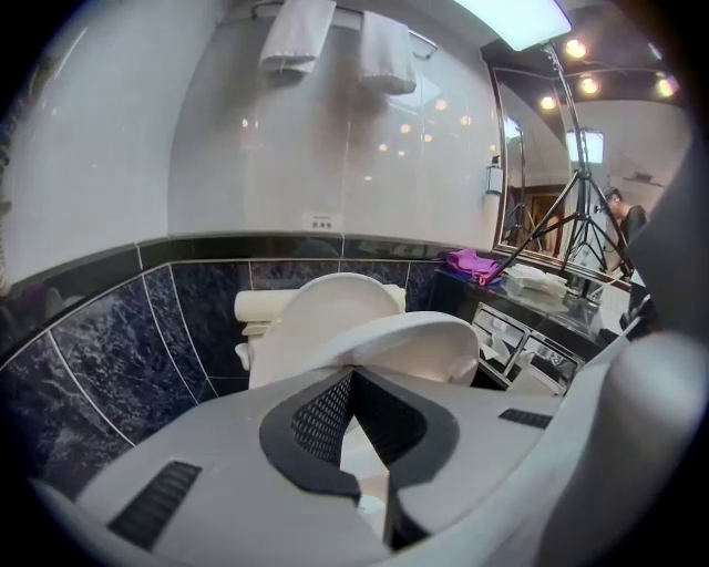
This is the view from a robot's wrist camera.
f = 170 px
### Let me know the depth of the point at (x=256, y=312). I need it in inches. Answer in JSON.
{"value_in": 13.5}

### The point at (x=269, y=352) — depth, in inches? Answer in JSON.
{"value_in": 9.3}

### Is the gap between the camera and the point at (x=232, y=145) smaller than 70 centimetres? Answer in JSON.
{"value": true}

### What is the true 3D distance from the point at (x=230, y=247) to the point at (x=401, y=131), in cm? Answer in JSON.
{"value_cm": 55.8}

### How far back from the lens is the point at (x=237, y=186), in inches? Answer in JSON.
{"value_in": 12.4}

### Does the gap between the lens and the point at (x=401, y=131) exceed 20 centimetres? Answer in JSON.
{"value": true}

